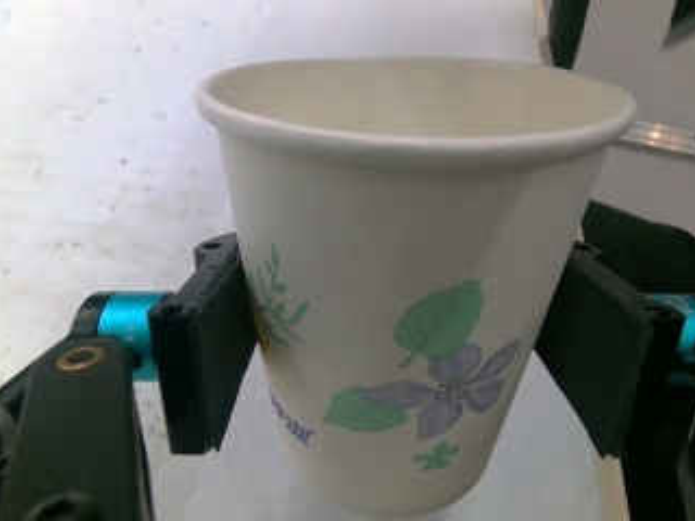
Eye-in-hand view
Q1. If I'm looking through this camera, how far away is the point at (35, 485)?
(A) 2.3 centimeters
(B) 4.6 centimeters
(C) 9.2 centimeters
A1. (B)

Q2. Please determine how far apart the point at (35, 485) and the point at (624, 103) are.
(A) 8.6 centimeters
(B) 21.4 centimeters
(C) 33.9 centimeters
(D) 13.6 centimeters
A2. (A)

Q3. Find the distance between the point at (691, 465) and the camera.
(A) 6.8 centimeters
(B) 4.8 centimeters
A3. (A)

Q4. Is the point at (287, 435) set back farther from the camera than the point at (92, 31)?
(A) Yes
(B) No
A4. (B)

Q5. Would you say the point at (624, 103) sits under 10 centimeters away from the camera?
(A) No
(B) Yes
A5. (B)

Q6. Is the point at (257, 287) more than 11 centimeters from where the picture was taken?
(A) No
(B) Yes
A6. (A)

